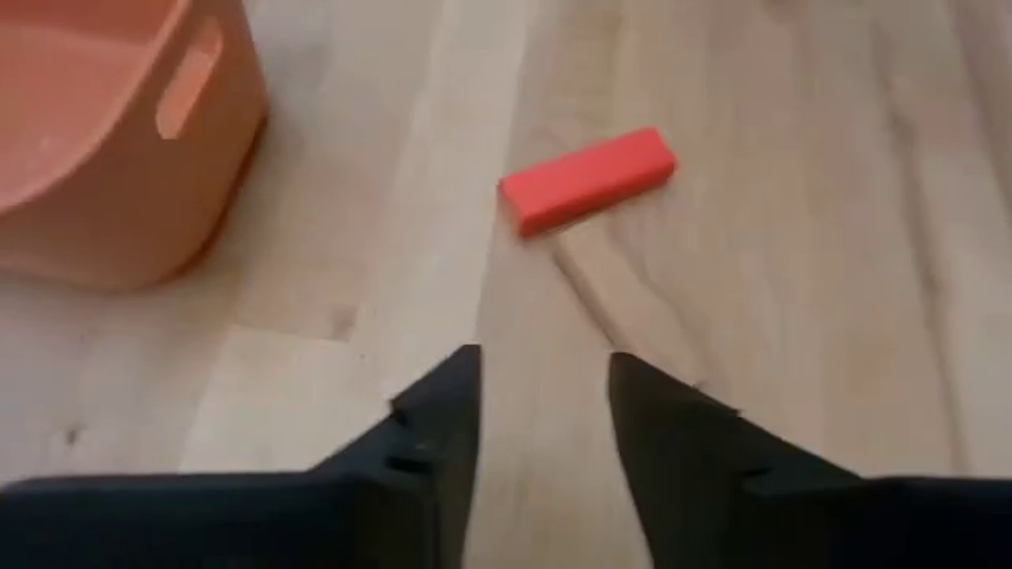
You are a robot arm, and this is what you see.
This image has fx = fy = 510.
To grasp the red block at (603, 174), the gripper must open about 2.7 cm.
